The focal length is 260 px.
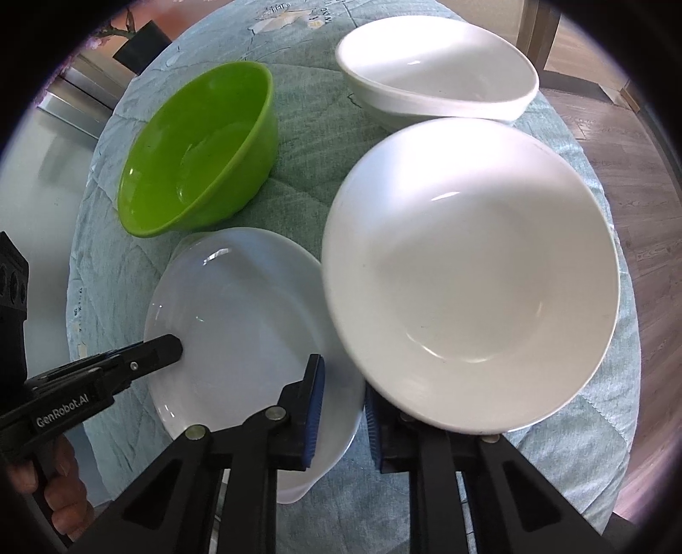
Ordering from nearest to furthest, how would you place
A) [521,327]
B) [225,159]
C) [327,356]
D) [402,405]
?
[402,405] → [521,327] → [327,356] → [225,159]

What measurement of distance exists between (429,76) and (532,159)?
10.3 cm

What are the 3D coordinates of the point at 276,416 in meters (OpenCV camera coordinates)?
(-0.022, 0.040, 0.074)

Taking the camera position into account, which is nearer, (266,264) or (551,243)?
(551,243)

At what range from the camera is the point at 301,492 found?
0.359 feet

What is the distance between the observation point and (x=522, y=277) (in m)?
0.091

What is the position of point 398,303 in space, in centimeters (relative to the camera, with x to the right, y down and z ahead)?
(2.0, 0.4, 9.7)

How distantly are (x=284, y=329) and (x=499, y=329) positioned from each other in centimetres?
9.9

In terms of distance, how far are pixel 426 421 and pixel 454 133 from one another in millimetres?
94

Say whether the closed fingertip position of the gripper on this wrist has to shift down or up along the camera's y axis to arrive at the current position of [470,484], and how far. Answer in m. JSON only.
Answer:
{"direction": "down", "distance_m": 0.020}

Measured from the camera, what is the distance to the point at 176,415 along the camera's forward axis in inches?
5.13

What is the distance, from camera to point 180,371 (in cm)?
13.6

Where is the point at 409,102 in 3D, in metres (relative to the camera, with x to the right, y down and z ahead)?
(0.024, -0.070, 0.075)

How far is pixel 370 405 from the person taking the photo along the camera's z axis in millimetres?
87

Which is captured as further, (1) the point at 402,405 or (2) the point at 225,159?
(2) the point at 225,159

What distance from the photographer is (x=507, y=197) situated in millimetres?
87

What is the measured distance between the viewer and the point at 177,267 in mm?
128

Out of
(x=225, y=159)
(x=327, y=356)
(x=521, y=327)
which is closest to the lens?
(x=521, y=327)

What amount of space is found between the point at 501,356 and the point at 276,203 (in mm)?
131

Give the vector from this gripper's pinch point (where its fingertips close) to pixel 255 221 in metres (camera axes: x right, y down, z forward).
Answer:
(-0.051, -0.075, 0.005)

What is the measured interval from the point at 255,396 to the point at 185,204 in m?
0.130

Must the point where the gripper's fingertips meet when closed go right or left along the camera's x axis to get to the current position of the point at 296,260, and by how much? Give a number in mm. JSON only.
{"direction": "left", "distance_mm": 24}

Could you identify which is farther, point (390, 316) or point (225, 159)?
point (225, 159)

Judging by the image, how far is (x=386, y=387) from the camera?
0.224ft

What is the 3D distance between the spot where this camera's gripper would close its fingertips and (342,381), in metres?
0.017

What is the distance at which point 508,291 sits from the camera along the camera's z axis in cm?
9.4

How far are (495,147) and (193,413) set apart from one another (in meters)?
0.209
